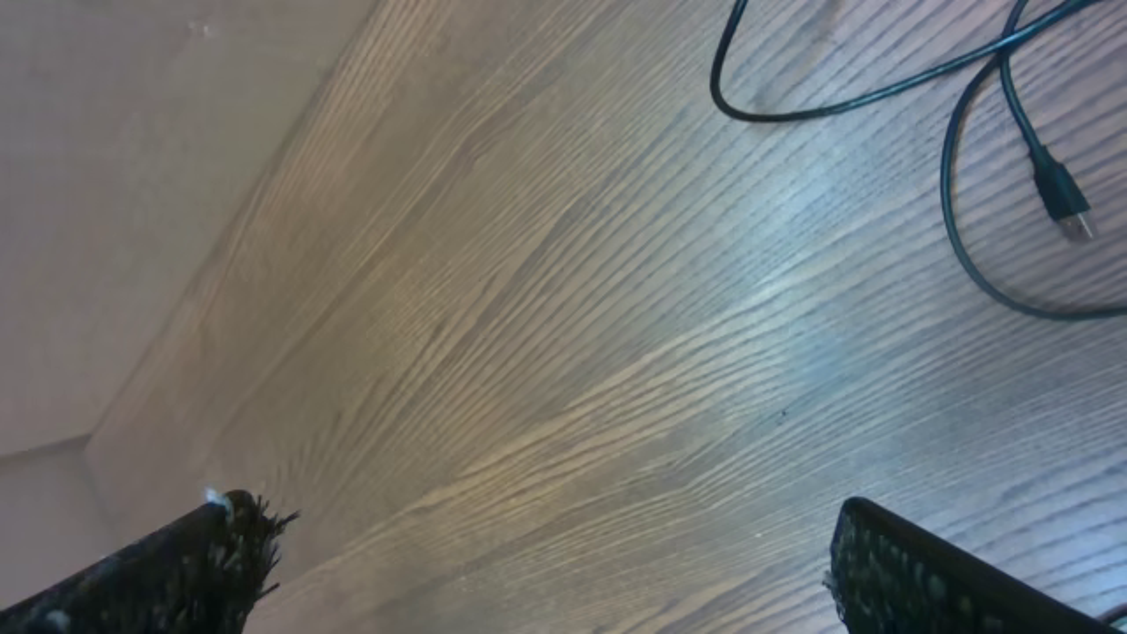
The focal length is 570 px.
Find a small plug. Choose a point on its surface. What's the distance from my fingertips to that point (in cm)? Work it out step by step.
Where the fingertips would meet: at (557, 524), depth: about 9.5 cm
Small plug: at (1066, 203), depth: about 27.7 cm
Forward = object depth - fingertip depth = 27.7 - 9.5 = 18.2 cm
Right of the fingertips: about 24.8 cm
Down from the fingertips: about -8.9 cm
Distance = sqrt(forward^2 + right^2 + down^2) = sqrt(18.2^2 + 24.8^2 + (-8.9)^2) = 32.0 cm
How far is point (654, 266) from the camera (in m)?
0.394
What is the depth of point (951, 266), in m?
0.307
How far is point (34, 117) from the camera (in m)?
0.423
